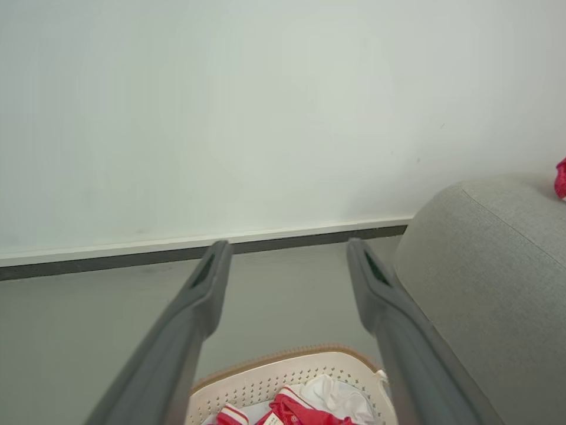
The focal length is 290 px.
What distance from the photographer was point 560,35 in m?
0.66

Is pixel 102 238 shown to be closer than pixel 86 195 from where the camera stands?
No

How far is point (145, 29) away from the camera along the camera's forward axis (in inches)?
17.64

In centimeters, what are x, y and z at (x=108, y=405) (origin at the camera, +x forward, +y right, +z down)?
(5.3, -3.4, 3.7)

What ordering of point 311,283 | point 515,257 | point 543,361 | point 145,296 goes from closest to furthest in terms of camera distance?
point 543,361
point 515,257
point 145,296
point 311,283

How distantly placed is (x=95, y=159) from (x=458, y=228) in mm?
652

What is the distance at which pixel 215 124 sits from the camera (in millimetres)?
562

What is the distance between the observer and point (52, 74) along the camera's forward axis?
44.3 cm

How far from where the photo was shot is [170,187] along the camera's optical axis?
60.8cm

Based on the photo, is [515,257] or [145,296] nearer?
[515,257]

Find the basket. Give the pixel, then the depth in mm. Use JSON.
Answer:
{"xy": [258, 384], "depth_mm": 412}

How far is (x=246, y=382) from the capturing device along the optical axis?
397 millimetres

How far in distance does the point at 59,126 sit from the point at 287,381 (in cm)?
56.3

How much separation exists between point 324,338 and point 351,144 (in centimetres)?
43.3

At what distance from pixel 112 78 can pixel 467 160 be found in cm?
87.1

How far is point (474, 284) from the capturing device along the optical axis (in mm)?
440

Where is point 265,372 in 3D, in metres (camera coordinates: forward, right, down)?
(0.404, -0.025, 0.230)

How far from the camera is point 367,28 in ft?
1.77
